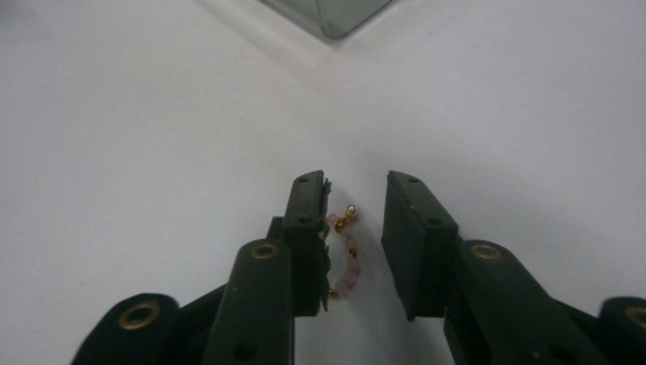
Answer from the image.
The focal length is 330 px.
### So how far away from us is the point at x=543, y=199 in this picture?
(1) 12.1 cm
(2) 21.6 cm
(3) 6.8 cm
1

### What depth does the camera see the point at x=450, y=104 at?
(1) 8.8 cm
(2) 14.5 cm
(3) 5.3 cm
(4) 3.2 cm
2

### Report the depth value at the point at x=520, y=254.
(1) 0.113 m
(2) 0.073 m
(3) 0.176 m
1

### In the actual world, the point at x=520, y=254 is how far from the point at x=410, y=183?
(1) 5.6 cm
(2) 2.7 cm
1

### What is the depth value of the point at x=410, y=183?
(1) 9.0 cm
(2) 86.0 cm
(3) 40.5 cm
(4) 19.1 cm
1

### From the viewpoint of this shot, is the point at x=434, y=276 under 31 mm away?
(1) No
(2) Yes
1

